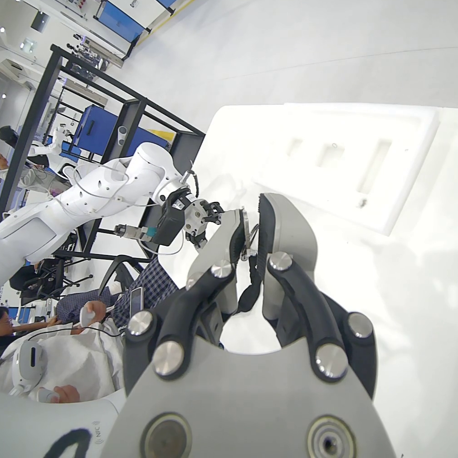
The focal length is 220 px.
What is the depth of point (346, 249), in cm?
38.5
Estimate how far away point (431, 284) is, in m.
0.30
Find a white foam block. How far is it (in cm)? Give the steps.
Location: (353, 161)
Opposite edges: (322, 209), (365, 103)
Size in the image = sqrt((365 - 322)^2 + (209 - 103)^2) = 114 px
True size: about 20.7 cm
Depth = focal length * true size / size in the image = 220 * 20.7 / 114 = 39.9 cm
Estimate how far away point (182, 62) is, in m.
2.74
